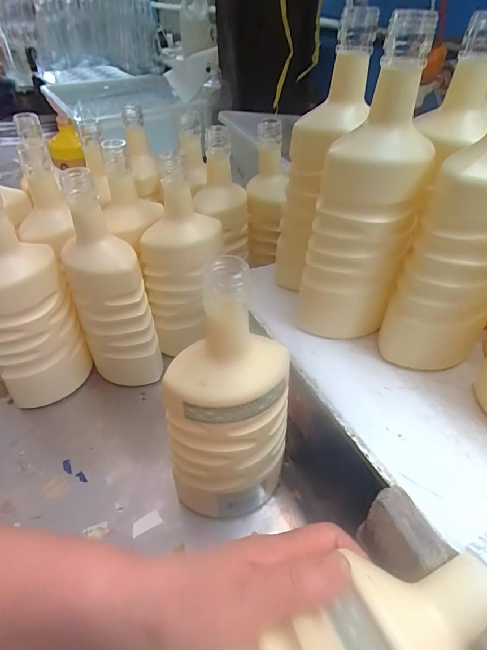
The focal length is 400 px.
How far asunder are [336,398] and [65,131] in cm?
60.3

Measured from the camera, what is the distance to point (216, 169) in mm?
523

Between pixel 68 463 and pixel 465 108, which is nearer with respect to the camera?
pixel 465 108

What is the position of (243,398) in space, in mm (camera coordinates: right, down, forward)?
(0, 51, 278)

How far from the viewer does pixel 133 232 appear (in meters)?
0.461

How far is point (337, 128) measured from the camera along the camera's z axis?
361 mm

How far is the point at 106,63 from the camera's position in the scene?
91.5 centimetres

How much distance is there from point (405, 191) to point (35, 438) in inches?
17.44

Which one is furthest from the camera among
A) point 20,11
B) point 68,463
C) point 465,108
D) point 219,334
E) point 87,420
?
point 20,11

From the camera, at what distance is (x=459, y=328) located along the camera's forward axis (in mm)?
336

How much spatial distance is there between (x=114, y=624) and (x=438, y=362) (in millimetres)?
312

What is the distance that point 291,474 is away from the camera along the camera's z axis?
42.1 cm

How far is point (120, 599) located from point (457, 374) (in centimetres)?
31.6

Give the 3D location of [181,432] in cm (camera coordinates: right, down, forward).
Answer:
(-4.8, 8.3, 30.8)

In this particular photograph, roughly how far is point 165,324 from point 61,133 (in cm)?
39.8

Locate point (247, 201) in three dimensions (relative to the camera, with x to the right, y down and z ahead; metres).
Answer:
(0.005, -0.166, 0.536)

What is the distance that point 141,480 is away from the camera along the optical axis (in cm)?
40.7

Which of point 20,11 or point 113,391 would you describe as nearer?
point 113,391

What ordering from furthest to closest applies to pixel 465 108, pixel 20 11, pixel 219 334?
pixel 20 11 → pixel 465 108 → pixel 219 334

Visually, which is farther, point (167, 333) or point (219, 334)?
point (167, 333)

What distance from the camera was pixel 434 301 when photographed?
321 millimetres

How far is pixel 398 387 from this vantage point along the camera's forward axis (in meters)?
0.346

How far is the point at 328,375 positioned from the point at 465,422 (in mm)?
114
